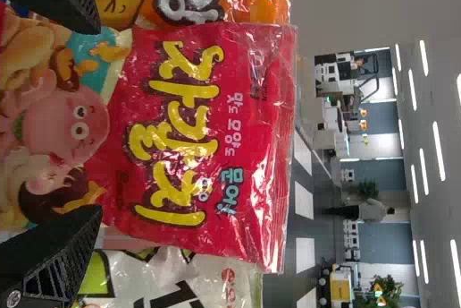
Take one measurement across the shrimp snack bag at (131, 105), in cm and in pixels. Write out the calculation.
Actual size ≈ 13.7 cm
Opposite edges: (121, 230), (138, 28)
Apparent size = √((138 - 121)² + (230 - 28)²) = 203 px
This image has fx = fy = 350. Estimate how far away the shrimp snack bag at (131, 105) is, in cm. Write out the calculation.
Depth = focal length × actual size / apparent size = 350 × 13.7 / 203 = 23.6 cm
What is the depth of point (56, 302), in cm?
11.7
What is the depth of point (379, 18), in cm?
192.3
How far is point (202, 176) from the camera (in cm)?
22.5
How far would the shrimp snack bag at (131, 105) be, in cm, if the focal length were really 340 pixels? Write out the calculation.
Depth = focal length × actual size / apparent size = 340 × 13.7 / 203 = 22.9 cm
